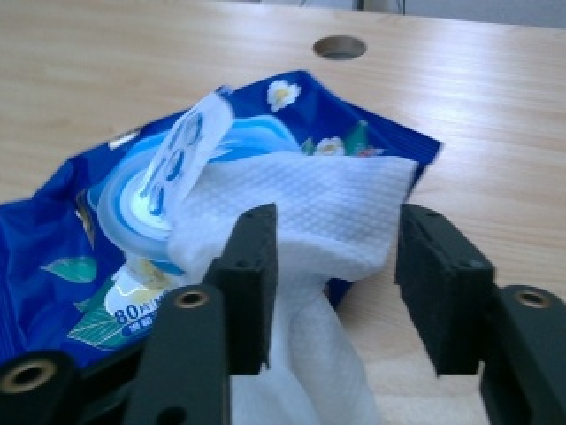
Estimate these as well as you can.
Is point (381, 130) out past 0.1 m from the camera? Reply YES or NO. YES.
Tell me the distance between the camera and point (248, 310). Use m. 0.075
quick check: point (142, 52) or the white wipe at (322, 213) closer to cam? white wipe at (322, 213)
Please estimate how far the white wipe at (322, 213) lies from point (267, 392). Use m. 0.071
How far off is point (38, 231) from point (255, 234) (m)? 0.146
is point (267, 392) more distant from the lens than point (38, 231)
Reply YES or NO. NO.
Please compare point (255, 234) and point (101, 220) and say which is nearer to the camera. point (255, 234)
